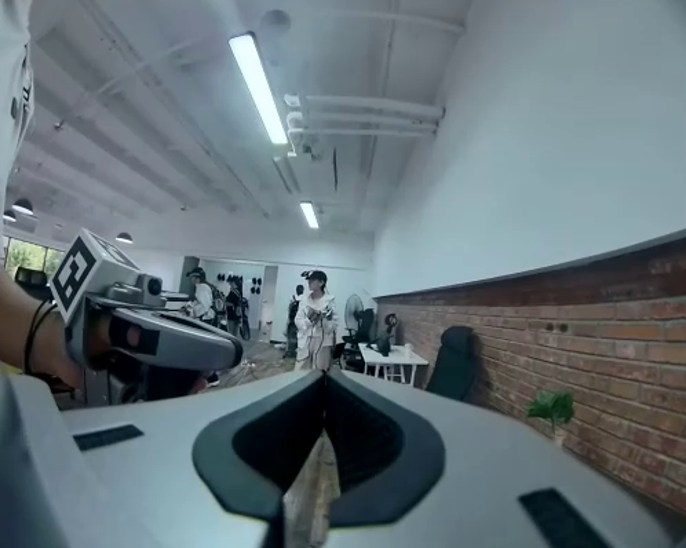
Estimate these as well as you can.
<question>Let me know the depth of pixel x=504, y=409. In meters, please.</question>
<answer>About 0.763 m</answer>
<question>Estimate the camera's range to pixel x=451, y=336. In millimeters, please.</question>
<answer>About 1235 mm</answer>
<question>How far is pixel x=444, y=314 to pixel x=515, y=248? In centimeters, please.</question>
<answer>About 97.0 cm</answer>
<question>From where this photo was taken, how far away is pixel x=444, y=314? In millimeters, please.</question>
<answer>About 1572 mm</answer>
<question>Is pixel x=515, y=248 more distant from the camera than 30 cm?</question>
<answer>Yes</answer>
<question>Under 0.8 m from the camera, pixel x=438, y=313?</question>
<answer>No</answer>
